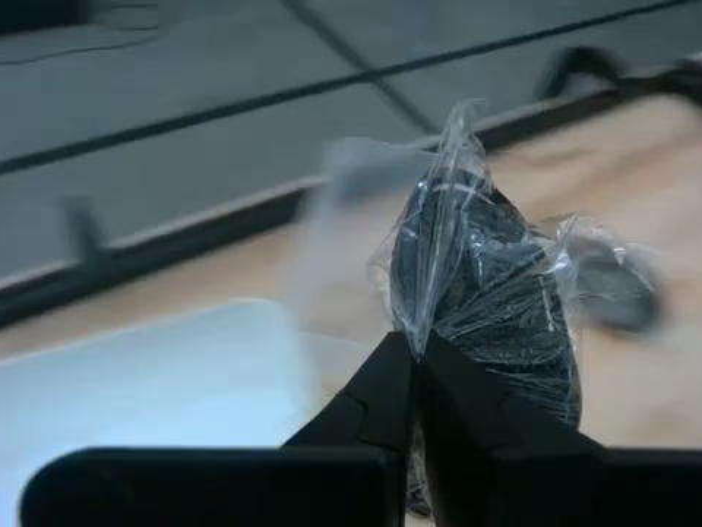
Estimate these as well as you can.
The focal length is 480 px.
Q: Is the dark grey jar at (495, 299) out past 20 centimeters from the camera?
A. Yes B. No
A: B
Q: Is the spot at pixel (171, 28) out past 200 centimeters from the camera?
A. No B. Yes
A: B
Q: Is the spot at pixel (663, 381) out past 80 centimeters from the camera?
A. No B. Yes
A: A
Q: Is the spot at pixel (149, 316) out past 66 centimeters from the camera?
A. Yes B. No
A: B
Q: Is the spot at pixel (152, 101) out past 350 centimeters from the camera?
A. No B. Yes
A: A
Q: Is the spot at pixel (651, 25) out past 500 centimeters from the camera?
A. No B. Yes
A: A
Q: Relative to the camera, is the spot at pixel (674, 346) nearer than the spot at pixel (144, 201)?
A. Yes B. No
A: A
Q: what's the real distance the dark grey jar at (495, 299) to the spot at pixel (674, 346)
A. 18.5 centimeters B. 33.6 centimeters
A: B
